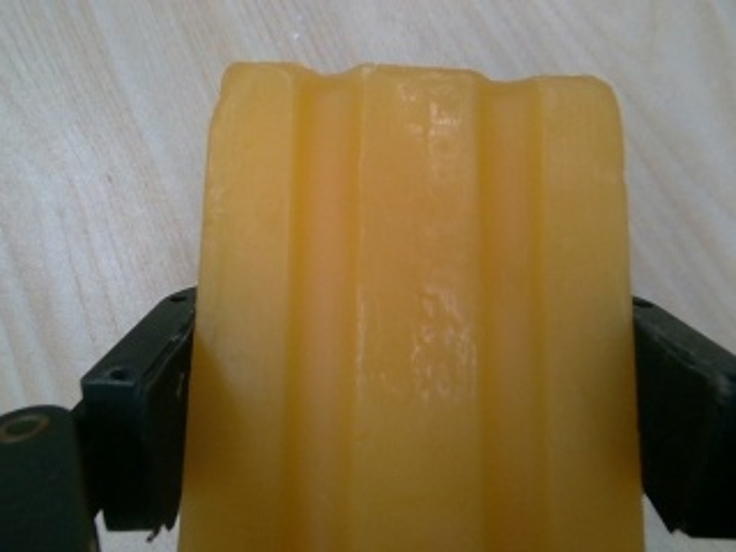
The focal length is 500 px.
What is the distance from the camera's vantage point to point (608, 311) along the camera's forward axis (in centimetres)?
8.1

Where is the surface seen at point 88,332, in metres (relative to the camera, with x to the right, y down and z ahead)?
(-0.066, 0.013, 0.116)

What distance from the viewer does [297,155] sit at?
8.2cm

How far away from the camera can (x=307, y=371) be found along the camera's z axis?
7.7 cm

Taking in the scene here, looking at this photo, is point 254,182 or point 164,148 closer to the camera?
point 254,182

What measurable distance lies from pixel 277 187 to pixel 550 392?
5.4 centimetres

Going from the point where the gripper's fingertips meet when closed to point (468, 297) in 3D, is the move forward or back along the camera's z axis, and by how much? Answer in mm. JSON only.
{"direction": "back", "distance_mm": 33}

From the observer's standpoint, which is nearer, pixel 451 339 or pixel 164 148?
pixel 451 339

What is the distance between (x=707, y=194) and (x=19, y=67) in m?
0.18

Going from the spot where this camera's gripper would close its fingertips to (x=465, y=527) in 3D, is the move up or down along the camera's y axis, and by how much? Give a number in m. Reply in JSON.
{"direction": "down", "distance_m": 0.032}

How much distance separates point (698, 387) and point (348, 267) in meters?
0.05

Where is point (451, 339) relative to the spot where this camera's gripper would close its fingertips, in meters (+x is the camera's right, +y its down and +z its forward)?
(0.008, 0.003, -0.034)

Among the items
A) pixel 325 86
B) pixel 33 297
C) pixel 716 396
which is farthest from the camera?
pixel 33 297

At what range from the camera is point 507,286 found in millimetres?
80

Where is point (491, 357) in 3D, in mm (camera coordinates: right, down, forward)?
(19, 13, 79)

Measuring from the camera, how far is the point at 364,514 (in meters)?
0.07

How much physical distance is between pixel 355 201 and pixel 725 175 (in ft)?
0.35

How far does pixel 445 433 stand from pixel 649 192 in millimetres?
90

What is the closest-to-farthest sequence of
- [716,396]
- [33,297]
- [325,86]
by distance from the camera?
[716,396] < [325,86] < [33,297]

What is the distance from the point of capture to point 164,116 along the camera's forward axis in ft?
0.41

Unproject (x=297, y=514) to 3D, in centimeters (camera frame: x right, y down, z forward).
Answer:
(-1.1, 3.6, 7.6)

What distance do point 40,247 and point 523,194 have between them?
11.1 cm

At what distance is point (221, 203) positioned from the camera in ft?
0.27

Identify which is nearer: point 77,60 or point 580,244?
point 580,244

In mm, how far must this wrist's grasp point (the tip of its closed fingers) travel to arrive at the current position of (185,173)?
61

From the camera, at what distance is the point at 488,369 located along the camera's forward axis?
79 mm

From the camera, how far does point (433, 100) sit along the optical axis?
0.08m
